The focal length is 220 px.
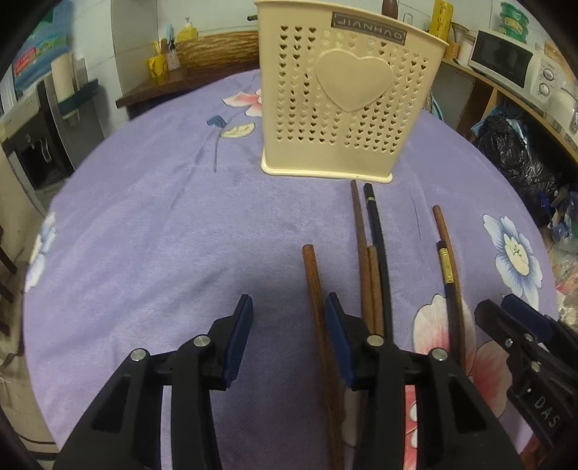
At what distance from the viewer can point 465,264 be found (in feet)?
0.499

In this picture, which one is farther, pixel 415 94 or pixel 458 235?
pixel 458 235

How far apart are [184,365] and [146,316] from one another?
0.259ft

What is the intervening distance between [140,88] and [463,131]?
144.2 cm

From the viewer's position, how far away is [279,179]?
0.193 m

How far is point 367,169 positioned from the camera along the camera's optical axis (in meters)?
0.195

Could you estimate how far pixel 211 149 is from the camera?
21.8 cm

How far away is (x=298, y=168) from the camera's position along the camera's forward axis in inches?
7.72

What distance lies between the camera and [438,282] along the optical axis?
0.464 feet

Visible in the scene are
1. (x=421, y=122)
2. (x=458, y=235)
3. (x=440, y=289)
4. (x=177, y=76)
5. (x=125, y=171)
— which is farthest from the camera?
(x=177, y=76)

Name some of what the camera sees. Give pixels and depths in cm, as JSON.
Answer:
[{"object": "holder", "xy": [347, 98], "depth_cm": 13.4}]

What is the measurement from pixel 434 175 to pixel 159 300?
309 mm

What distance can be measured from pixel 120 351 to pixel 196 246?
93 millimetres

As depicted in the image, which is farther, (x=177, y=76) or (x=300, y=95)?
(x=177, y=76)

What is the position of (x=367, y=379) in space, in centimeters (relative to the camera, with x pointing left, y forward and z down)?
(-2.6, 6.0, 4.5)

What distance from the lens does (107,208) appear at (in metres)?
0.166

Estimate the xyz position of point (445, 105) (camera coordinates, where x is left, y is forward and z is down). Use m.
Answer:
(-0.834, 0.784, -0.730)

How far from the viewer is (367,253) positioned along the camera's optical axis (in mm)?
150
